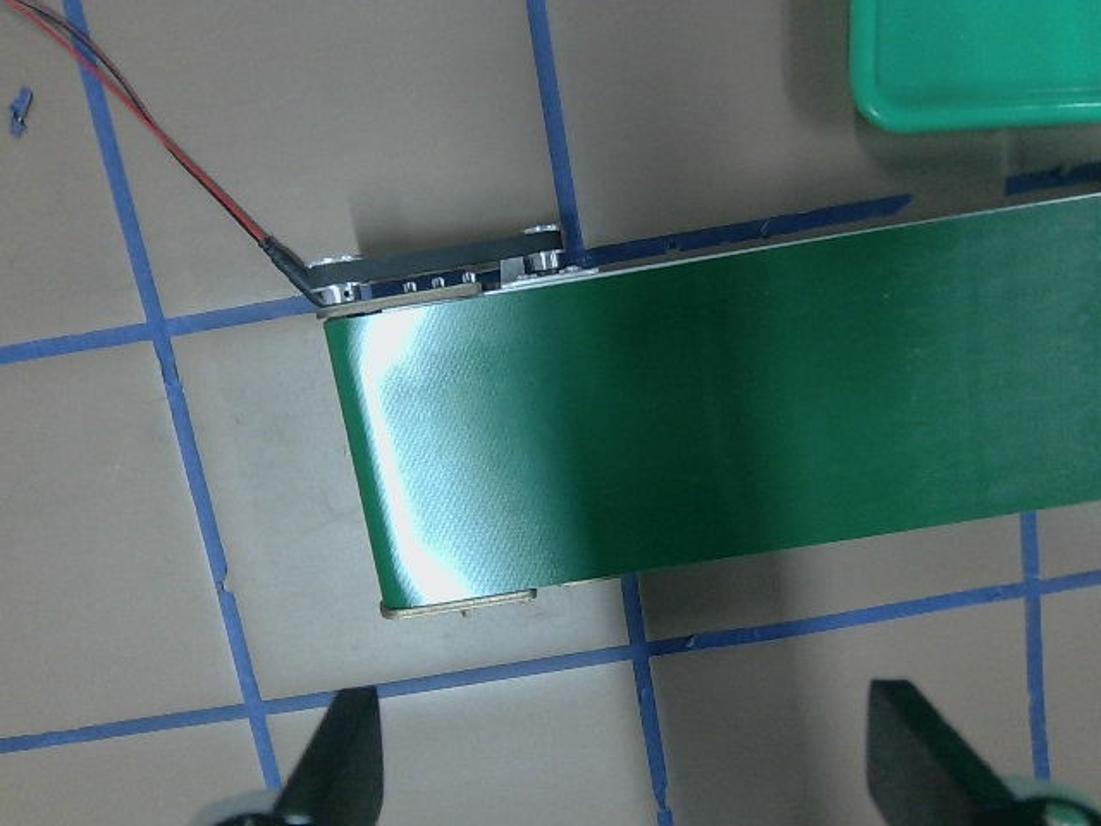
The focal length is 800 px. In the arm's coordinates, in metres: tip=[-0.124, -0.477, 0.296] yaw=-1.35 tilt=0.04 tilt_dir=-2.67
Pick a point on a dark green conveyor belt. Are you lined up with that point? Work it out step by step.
Dark green conveyor belt: pixel (869, 382)
Where the gripper would land: (579, 460)
Offset right in the image ≈ 0.141 m
Offset up in the image ≈ 0.035 m
Image right, in the arm's axes = (cos(yaw), sin(yaw)) = (cos(-1.35), sin(-1.35)) = (0.219, -0.976)
Image up, in the arm's axes = (-sin(yaw), cos(yaw)) = (0.976, 0.219)
Move = offset right × image right + offset up × image up = 0.141 × (0.219, -0.976) + 0.035 × (0.976, 0.219) = (0.065, -0.130) m
New position = tip + move = (-0.124, -0.477) + (0.065, -0.130) = (-0.059, -0.607) m
Length of the move = √(0.065² + (-0.130)²) = 0.145 m
Lined up (within 0.02 m)? 0.145 ≥ 0.02, so no
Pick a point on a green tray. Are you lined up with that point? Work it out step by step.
Green tray: pixel (934, 64)
Where the gripper would land: (579, 460)
Offset right in the image ≈ 0.195 m
Offset up in the image ≈ 0.197 m
Image right, in the arm's axes = (cos(yaw), sin(yaw)) = (cos(-1.35), sin(-1.35)) = (0.219, -0.976)
Image up, in the arm's axes = (-sin(yaw), cos(yaw)) = (0.976, 0.219)
Move = offset right × image right + offset up × image up = 0.195 × (0.219, -0.976) + 0.197 × (0.976, 0.219) = (0.235, -0.147) m
New position = tip + move = (-0.124, -0.477) + (0.235, -0.147) = (0.111, -0.624) m
Length of the move = √(0.235² + (-0.147)²) = 0.277 m
Lined up (within 0.02 m)? 0.277 ≥ 0.02, so no
